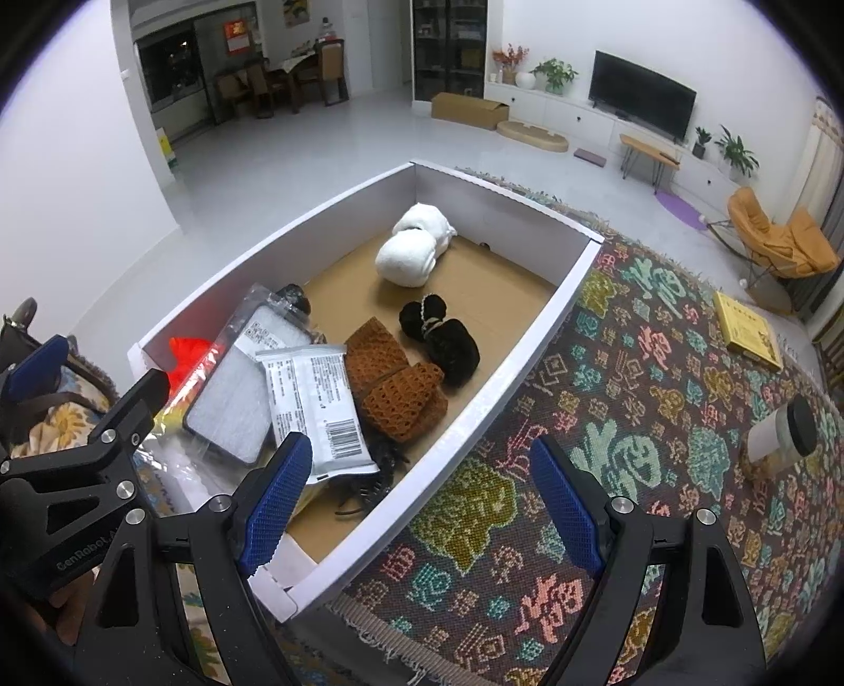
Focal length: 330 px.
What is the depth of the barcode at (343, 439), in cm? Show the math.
Real span ≈ 3.1 cm
Edge pixels: (339, 421), (348, 457)
Apparent span = √((348 − 339)² + (457 − 421)²) = 37 px
Depth = focal length × real span / apparent span = 330 × 3.1 / 37 = 27.6 cm
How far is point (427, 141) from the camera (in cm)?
203.9
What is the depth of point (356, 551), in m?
0.171
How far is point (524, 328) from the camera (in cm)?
38.8
